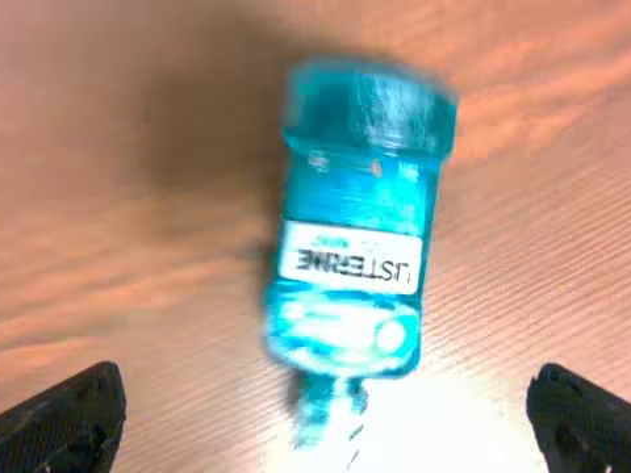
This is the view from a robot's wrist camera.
Q: What distance separates the bottle from the camera, in centimetres? Roughly is fine. Leave out the unit. Don't guess: give "absent" if it isn't shown.
A: 19
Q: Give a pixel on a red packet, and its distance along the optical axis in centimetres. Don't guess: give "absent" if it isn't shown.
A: absent
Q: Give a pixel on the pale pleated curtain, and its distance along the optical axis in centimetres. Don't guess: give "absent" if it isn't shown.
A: absent
